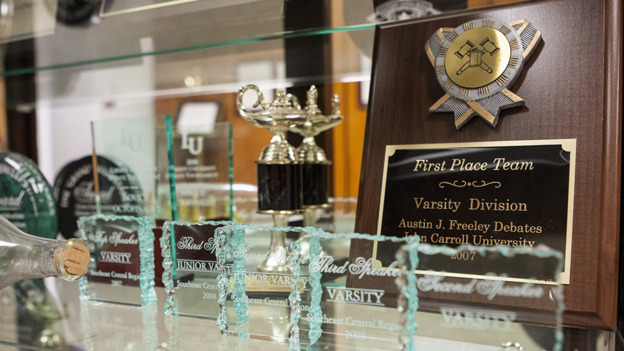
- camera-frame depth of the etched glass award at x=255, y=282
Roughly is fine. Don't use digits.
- Five hundred sixty-six millimetres
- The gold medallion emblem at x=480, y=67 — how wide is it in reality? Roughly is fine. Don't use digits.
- Ninety-six millimetres
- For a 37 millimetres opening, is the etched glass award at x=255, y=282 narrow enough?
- No
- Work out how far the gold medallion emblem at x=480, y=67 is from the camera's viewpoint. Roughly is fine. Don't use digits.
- Six hundred fifteen millimetres
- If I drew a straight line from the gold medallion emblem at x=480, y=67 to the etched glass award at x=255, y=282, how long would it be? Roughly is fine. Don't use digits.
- Two hundred sixty-three millimetres
